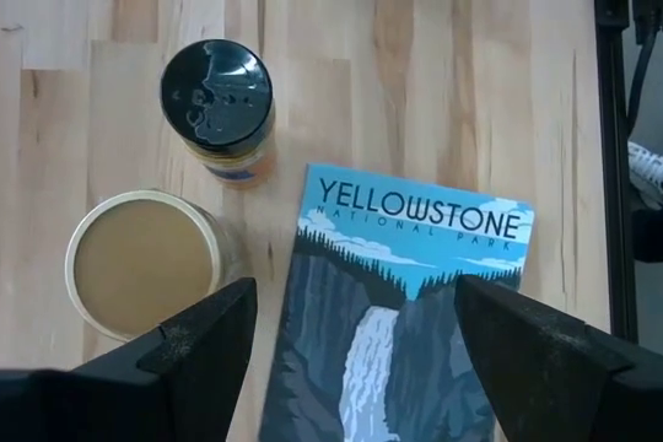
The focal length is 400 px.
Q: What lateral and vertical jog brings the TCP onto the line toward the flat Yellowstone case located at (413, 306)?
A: Right by 5.4 cm, then down by 8.6 cm.
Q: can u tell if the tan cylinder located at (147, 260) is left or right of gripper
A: Left.
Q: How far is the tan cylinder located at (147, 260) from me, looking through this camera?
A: Around 15.1 cm.
